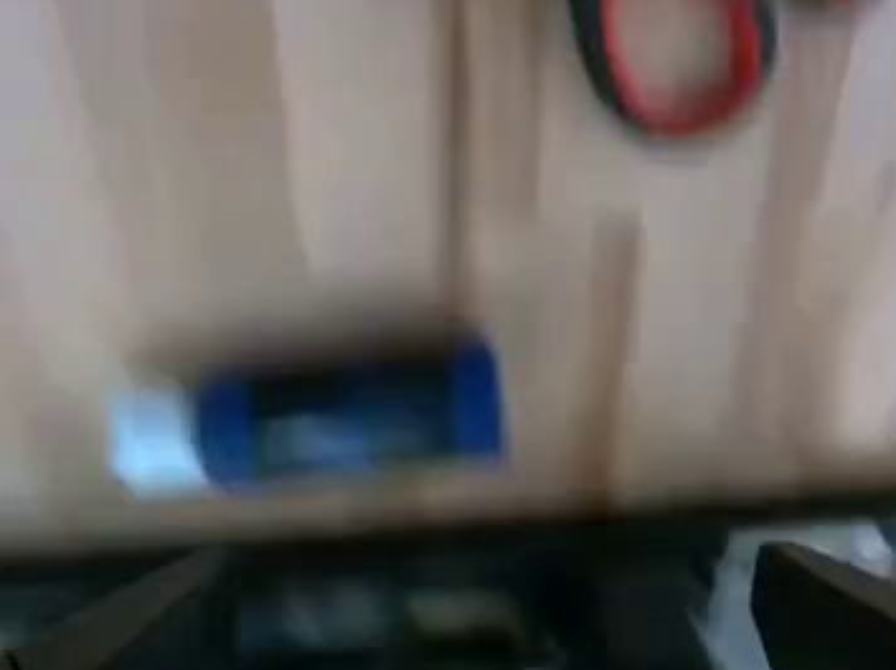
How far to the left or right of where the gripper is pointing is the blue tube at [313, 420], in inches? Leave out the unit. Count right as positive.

-1.7

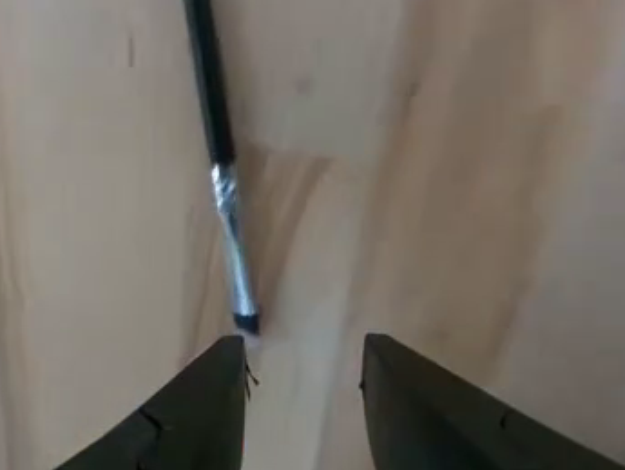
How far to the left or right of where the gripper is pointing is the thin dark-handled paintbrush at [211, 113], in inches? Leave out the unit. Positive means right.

-0.8

